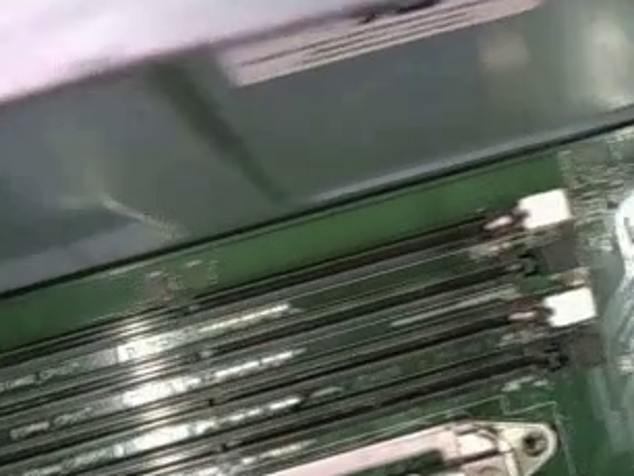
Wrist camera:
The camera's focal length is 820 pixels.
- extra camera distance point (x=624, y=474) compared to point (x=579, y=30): 8 cm
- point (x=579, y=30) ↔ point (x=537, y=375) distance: 10 cm
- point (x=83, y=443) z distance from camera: 18 cm
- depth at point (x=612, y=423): 18 cm
